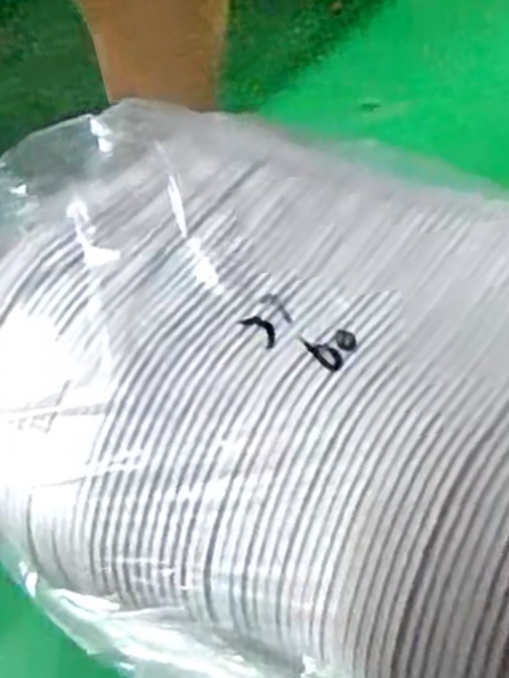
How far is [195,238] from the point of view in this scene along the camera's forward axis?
1.341 ft

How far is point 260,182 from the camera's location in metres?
0.441

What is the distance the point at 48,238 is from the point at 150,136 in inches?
2.58

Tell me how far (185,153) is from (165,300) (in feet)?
0.244

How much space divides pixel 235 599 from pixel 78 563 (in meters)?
0.063

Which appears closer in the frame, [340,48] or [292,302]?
[292,302]

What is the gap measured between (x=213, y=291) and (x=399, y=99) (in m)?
0.796

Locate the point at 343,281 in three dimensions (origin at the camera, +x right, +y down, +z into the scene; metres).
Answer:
(0.038, -0.024, 0.405)

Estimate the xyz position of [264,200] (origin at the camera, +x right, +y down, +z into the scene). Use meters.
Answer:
(0.004, -0.062, 0.434)

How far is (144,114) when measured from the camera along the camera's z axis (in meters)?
0.422

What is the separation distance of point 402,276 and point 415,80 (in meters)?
0.783

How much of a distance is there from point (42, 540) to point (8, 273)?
4.43 inches

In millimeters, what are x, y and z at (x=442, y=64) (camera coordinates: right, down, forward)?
(217, -314, 1138)

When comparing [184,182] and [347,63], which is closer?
[184,182]

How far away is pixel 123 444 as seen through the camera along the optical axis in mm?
355

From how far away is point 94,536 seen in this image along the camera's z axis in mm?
348

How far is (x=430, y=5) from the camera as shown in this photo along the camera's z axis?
1136 millimetres

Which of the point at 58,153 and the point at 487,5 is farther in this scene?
the point at 487,5

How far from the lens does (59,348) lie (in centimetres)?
38.1

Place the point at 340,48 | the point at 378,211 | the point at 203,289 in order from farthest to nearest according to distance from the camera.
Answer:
the point at 340,48
the point at 378,211
the point at 203,289

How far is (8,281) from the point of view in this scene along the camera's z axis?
0.390 m

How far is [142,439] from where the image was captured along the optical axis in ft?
1.168

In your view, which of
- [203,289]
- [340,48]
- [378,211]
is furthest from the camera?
[340,48]
